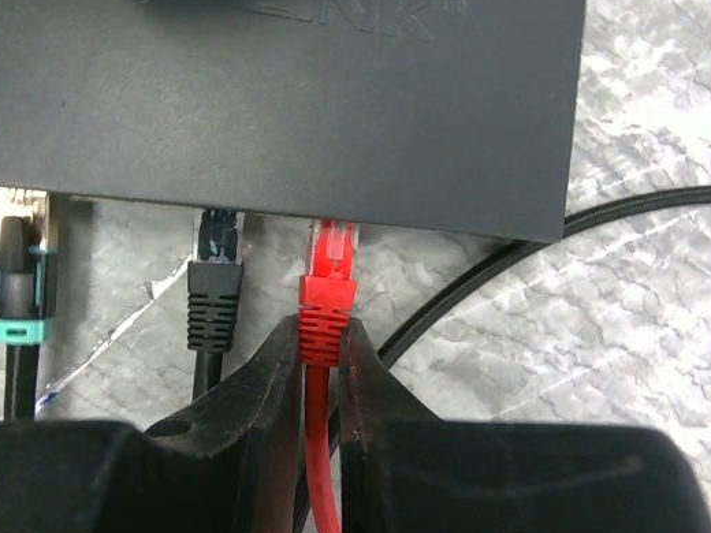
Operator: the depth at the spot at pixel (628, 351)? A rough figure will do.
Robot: 18 centimeters.
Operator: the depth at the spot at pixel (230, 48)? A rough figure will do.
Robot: 12 centimeters.
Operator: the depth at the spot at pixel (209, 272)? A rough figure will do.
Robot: 12 centimeters.
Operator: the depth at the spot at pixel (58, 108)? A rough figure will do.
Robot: 11 centimeters.
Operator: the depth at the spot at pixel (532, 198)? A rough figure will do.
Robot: 14 centimeters.
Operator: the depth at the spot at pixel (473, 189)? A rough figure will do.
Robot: 13 centimeters.
